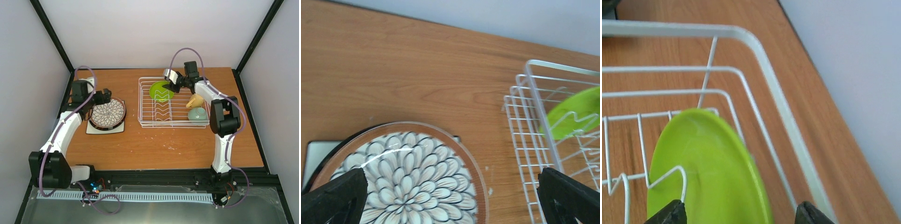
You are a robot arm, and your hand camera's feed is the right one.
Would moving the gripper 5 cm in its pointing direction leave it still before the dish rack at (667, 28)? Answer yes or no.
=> yes
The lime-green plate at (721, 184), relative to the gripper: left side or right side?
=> Left, no doubt.
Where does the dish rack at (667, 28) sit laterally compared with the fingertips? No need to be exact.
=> I'd say 6 cm left.
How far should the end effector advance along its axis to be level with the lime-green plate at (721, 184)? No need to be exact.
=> About 3 cm, forward only.
